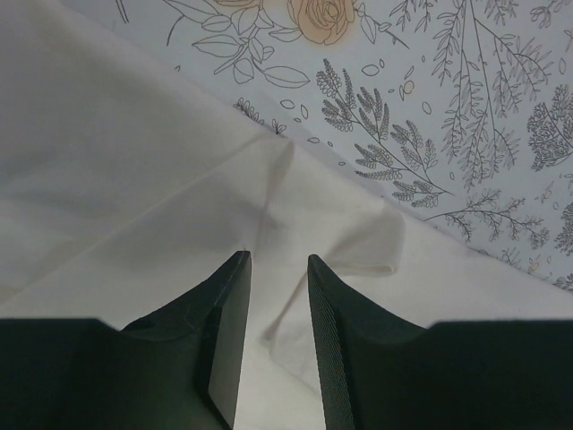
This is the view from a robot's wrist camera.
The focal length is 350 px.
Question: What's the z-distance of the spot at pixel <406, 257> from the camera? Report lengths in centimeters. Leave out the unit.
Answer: 21.5

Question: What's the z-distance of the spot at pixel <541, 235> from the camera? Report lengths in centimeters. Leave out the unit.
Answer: 25.4

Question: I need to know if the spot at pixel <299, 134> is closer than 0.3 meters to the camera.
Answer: yes

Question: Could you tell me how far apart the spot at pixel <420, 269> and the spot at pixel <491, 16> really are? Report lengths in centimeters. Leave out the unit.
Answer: 14.2

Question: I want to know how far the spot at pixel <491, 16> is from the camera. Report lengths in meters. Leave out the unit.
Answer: 0.166

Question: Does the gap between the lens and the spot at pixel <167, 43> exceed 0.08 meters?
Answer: yes

